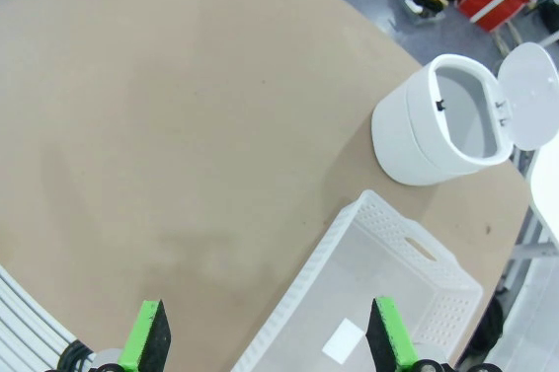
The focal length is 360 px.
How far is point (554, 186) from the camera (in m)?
0.565
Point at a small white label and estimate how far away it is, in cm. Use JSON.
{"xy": [343, 341], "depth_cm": 42.4}
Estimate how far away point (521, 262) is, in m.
1.518
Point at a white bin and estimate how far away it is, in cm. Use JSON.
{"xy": [413, 139], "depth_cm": 38.0}
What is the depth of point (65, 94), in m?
0.380
